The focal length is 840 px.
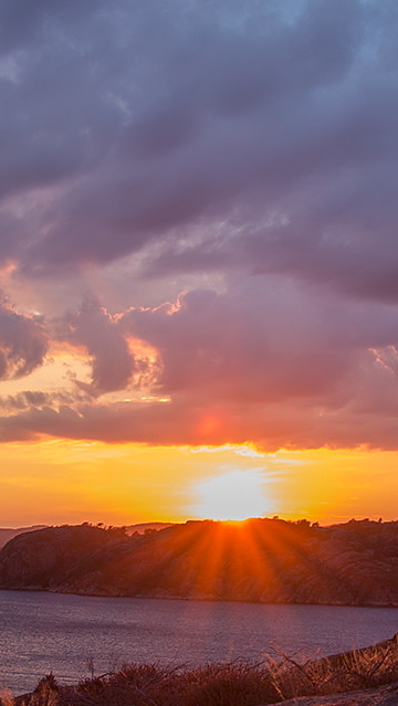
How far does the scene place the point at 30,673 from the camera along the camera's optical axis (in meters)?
54.6

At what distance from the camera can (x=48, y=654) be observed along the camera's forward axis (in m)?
66.5

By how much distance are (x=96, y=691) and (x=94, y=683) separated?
0.72 metres

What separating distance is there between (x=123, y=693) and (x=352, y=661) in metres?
3.29

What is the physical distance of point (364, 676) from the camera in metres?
9.77

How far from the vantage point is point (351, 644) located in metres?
72.0

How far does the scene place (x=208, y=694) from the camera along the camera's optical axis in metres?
11.2

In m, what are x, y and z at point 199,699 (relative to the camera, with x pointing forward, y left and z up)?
(11.23, -0.01, -4.74)

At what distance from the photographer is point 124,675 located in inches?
536

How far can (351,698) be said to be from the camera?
757cm

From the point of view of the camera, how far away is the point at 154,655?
6225cm

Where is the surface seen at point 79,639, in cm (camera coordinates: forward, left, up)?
(7778, 1118, -2703)

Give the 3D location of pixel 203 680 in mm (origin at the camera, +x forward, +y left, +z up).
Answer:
(12193, -74, -4851)

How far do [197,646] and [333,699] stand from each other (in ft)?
226

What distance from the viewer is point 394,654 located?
11571mm

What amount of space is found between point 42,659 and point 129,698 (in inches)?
2239
